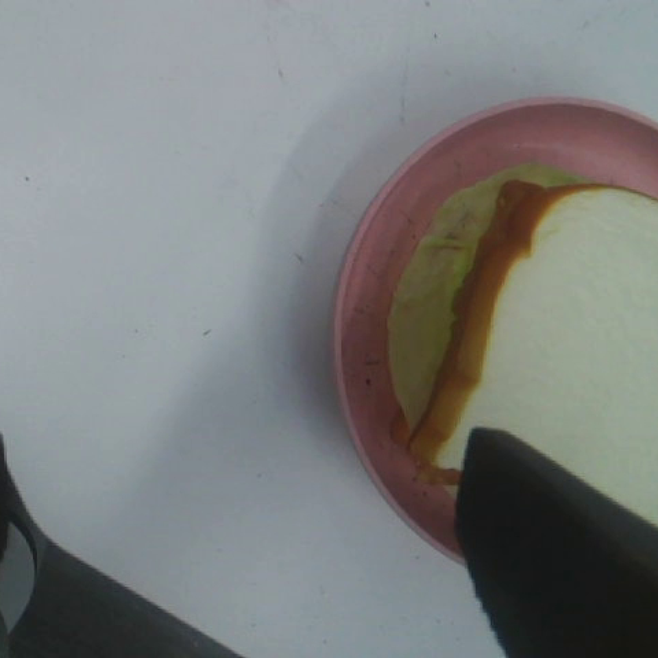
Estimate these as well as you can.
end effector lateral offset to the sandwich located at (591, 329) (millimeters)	right by 149
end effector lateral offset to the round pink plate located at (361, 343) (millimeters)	right by 62
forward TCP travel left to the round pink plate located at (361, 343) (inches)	7.3
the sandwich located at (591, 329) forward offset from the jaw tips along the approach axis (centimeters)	15.5
